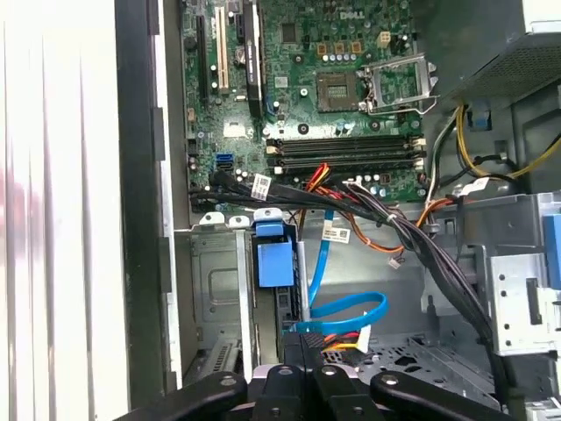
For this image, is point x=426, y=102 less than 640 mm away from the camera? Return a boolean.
true
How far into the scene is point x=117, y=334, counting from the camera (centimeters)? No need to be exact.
36 cm
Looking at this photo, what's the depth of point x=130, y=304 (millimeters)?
193 mm
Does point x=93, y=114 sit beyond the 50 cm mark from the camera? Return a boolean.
false
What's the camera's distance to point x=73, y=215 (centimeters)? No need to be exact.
37 cm
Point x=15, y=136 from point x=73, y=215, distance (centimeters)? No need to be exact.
11 cm
